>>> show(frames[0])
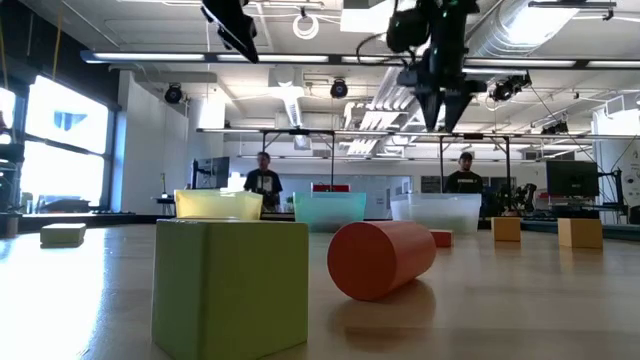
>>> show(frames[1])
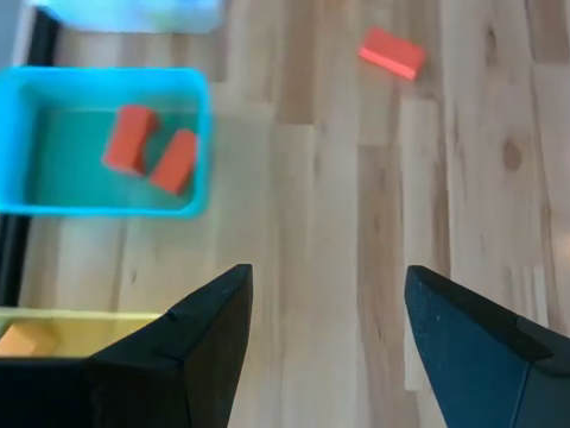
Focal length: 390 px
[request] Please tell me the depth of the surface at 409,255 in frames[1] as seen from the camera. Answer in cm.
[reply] 35.7cm
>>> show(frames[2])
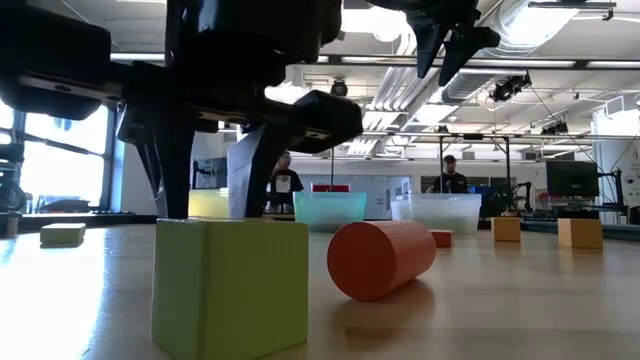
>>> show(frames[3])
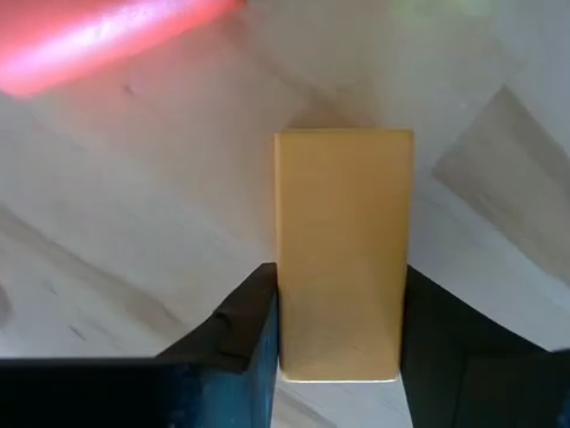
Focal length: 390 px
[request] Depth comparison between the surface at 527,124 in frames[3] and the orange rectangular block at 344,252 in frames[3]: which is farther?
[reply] The surface at 527,124 in frames[3]
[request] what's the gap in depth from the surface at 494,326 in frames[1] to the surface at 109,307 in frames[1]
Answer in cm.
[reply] 29.3cm
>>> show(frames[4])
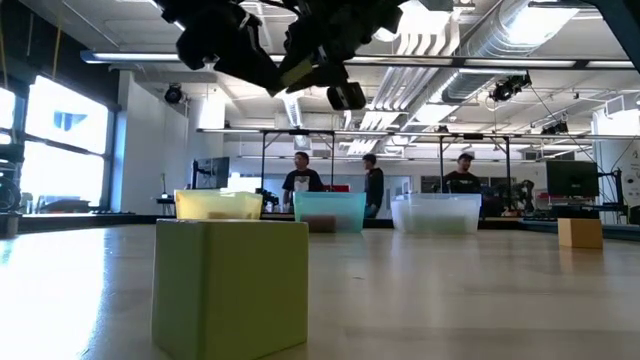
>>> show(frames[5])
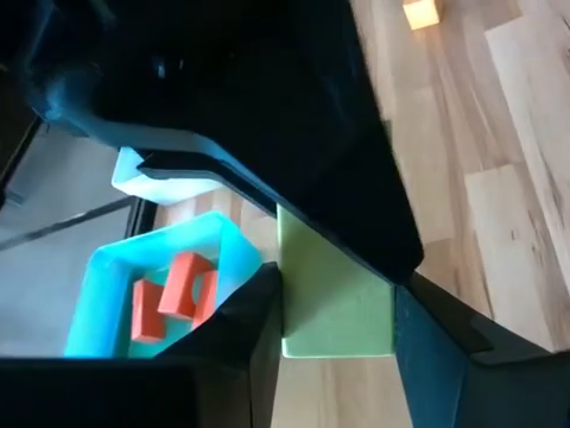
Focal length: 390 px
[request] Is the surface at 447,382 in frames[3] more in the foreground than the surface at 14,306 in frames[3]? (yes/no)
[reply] Yes
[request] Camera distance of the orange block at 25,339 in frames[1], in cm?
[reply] 33.0cm
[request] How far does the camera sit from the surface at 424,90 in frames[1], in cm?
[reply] 38.8cm
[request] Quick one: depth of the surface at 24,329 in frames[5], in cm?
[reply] 229.8cm
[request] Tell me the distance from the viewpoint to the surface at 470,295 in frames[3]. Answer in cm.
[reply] 11.6cm
